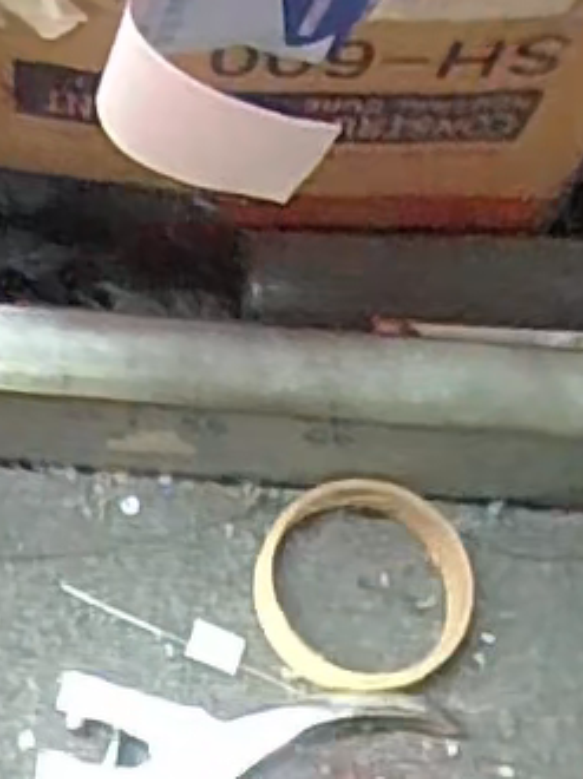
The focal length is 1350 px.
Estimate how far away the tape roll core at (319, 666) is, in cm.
54.9
